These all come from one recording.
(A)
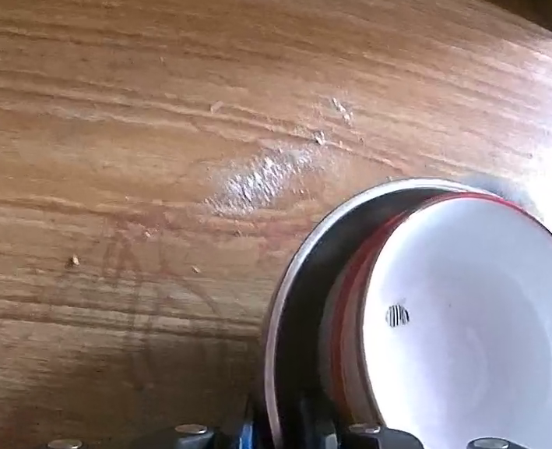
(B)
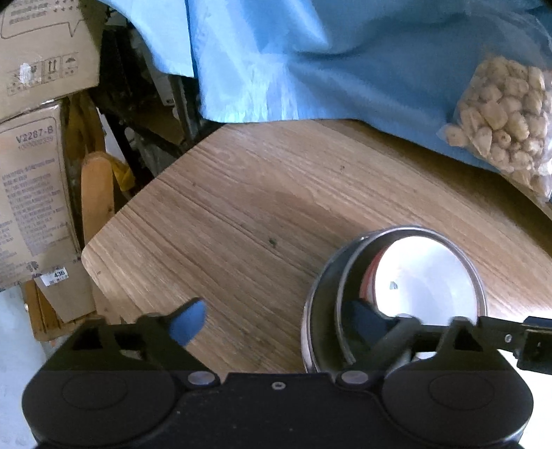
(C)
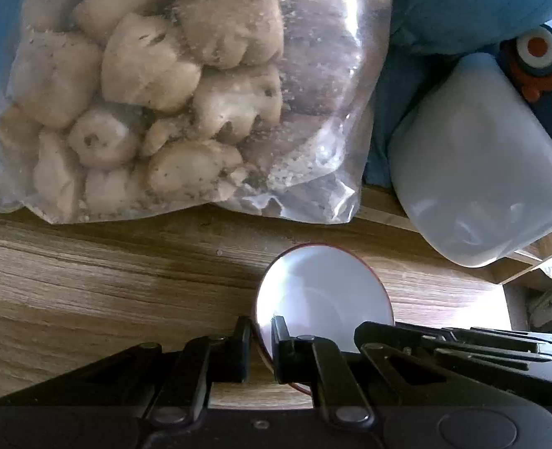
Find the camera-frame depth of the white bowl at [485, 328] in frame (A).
16.2 cm or so.
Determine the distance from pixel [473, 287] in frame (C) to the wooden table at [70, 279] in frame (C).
Around 35.0 cm.
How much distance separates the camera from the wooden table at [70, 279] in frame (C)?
It's about 15.3 cm away.
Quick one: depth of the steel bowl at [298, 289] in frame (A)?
The steel bowl at [298, 289] in frame (A) sits about 14.4 cm away.
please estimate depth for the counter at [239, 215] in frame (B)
Its depth is about 25.7 cm.
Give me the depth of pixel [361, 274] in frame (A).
Close to 14.2 cm.
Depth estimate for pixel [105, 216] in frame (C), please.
Looks like 9.3 cm.
